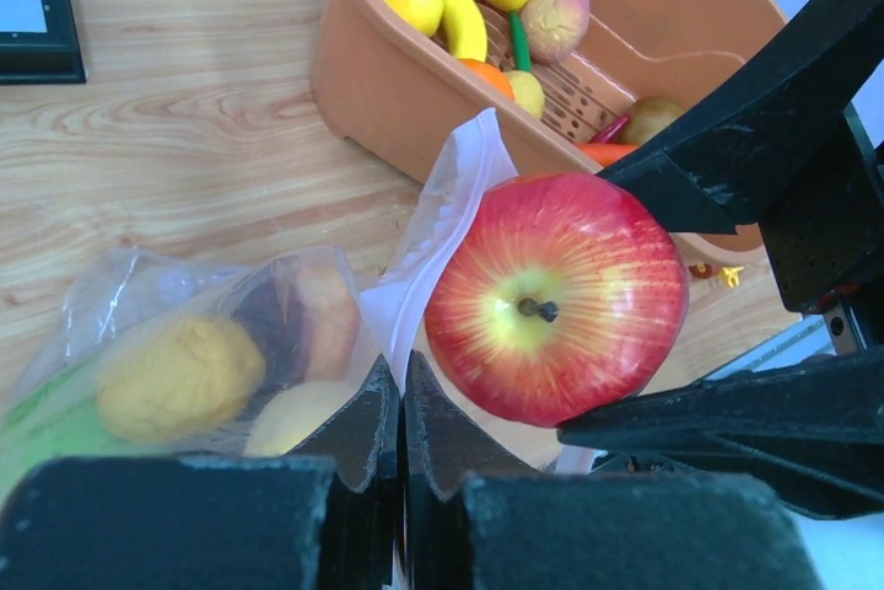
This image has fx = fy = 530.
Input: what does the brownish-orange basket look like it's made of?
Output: it looks like it's made of plastic.
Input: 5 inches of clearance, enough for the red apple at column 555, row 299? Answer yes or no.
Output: yes
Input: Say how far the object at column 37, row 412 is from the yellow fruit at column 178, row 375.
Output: 5.0 inches
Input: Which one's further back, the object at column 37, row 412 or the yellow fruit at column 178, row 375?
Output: the object at column 37, row 412
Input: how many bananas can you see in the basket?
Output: just one
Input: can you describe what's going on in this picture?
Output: a black gripper is pinching the edge of a clear plastic bag with some produce in it, while another black gripper holds a red apple near the opening. behind them, a basket with more fruit and veg sits on a wood-grain table.
